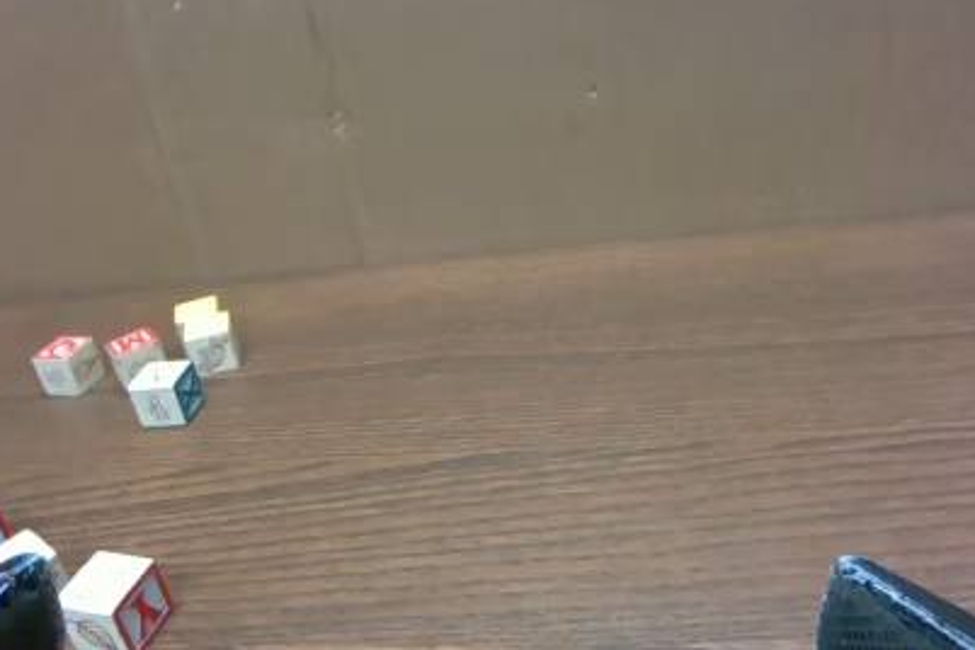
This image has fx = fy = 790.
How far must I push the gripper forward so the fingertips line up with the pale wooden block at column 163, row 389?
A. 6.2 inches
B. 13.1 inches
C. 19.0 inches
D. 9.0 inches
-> B
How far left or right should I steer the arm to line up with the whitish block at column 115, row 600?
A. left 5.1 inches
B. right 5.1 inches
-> A
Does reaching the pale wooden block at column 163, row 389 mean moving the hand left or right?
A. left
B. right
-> A
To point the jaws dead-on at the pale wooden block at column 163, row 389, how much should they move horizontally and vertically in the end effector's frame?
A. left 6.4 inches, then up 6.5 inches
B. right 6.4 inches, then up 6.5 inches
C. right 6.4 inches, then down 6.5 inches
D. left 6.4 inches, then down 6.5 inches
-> D
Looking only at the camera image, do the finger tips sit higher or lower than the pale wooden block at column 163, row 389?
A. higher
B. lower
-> B
